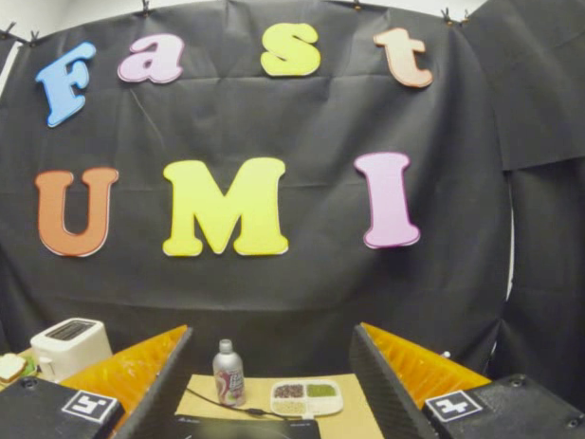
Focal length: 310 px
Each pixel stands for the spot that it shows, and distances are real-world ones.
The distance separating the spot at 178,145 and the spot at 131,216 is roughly 29 centimeters.
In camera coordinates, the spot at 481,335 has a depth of 85 centimeters.
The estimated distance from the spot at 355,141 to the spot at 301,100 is 24 centimeters.
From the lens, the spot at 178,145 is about 88 centimeters away.
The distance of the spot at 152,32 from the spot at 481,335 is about 174 centimeters.
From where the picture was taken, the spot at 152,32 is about 87 centimeters away.
